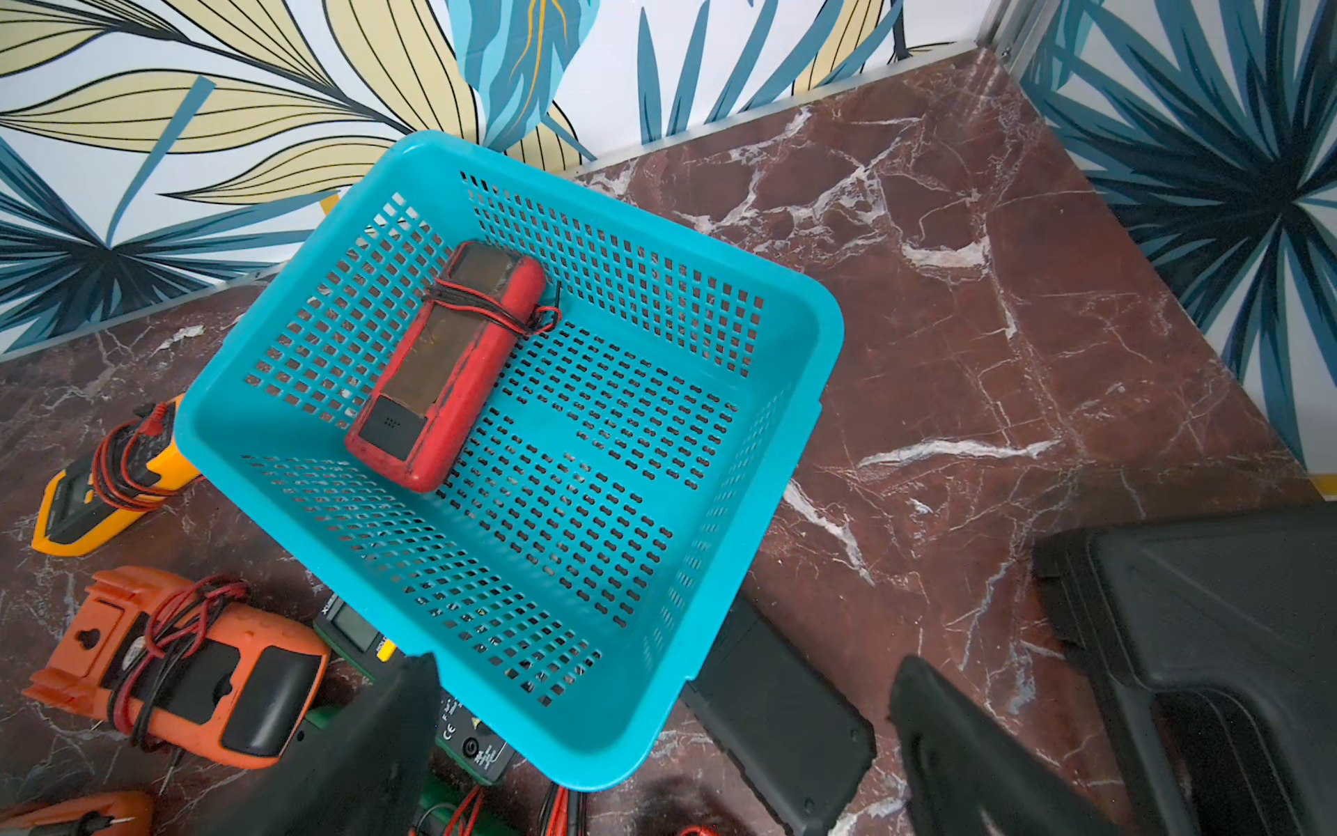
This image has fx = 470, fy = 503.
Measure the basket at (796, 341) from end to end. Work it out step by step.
Physical size ≈ 26.4 cm
Endpoints: (381, 632), (638, 209)
Apparent size = √((638 - 381)² + (632 - 209)²) = 495 px
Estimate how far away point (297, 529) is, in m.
0.260
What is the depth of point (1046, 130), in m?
0.403
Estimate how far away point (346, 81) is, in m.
0.381
